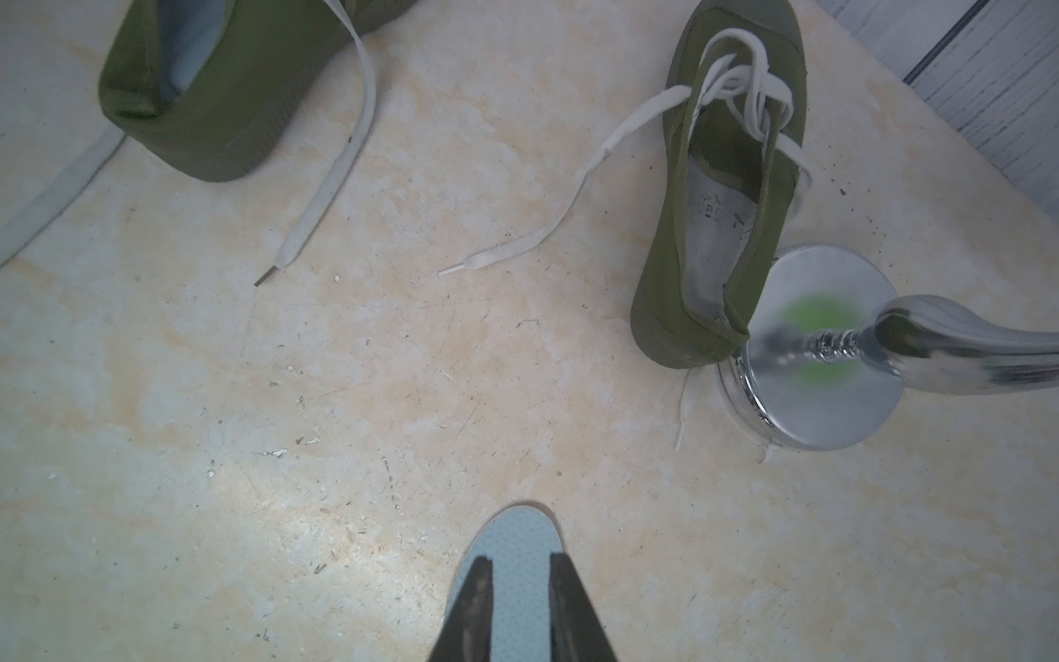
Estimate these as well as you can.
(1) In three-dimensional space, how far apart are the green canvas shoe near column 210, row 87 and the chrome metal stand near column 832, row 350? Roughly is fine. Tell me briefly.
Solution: Looks like 0.41 meters.
